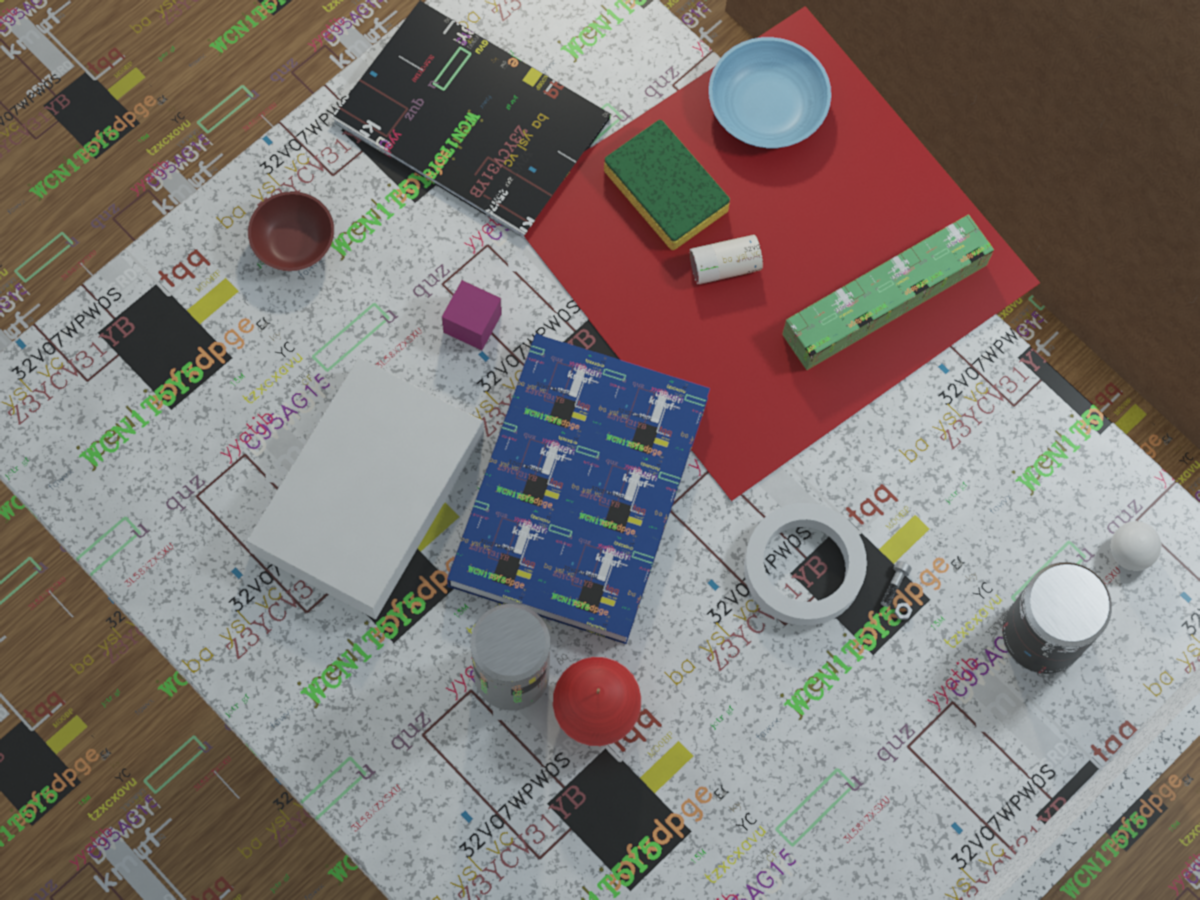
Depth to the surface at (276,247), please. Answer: 217 centimetres
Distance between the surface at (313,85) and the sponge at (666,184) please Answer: 89 centimetres
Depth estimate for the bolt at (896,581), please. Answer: 208 centimetres
